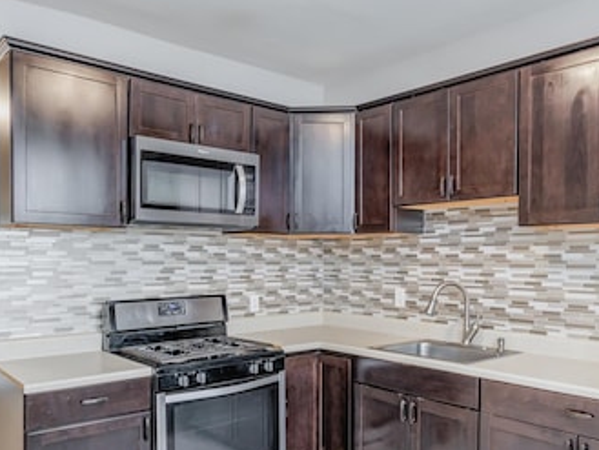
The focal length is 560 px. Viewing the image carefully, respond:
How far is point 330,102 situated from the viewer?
169 inches

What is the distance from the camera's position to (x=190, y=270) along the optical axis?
3453 millimetres

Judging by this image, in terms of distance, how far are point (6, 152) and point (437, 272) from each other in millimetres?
2485

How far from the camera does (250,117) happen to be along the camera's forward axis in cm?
338

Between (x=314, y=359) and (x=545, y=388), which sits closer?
(x=545, y=388)

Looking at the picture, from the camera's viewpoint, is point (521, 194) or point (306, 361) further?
point (306, 361)

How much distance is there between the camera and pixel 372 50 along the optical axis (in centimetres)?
357

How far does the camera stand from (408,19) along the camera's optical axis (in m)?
3.09

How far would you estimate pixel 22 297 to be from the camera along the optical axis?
2.73m

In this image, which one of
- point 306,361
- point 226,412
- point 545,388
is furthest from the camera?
point 306,361

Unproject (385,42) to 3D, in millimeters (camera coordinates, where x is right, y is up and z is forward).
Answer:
(514, 1097, 3448)

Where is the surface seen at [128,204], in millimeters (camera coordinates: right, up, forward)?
(-865, 97, 2795)

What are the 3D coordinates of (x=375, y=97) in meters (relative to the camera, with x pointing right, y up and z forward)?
(0.53, 0.88, 3.93)

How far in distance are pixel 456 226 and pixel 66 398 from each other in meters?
2.34

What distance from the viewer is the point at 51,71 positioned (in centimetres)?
259

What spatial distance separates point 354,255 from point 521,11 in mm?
1869

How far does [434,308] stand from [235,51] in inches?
79.4

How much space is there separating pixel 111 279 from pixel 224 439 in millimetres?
1075

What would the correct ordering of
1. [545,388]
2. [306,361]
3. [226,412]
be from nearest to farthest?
[545,388], [226,412], [306,361]

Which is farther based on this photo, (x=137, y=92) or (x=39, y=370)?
(x=137, y=92)

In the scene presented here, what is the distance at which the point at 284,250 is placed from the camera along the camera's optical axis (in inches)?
158

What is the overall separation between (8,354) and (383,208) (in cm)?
220

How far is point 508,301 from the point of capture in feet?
10.3
